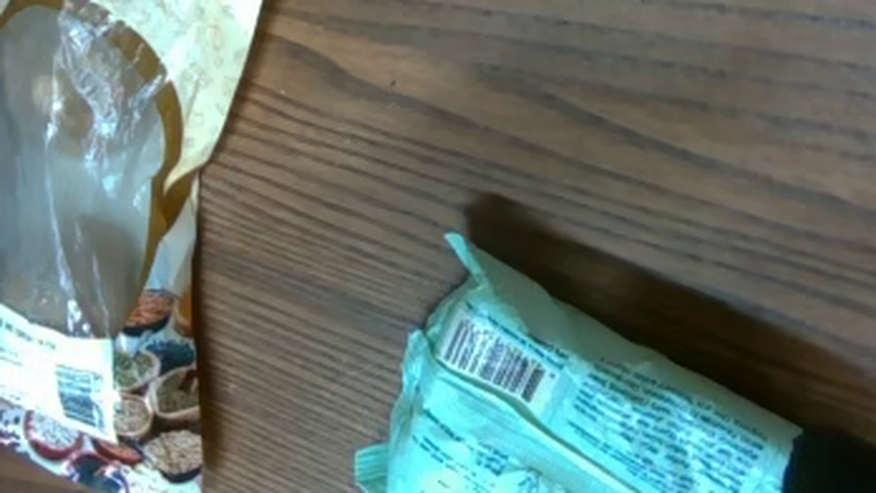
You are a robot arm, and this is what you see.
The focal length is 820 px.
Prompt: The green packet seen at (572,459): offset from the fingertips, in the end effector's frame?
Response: right: 4.2 centimeters; down: 7.5 centimeters; forward: 7.7 centimeters

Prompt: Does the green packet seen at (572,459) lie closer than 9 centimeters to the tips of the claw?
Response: no

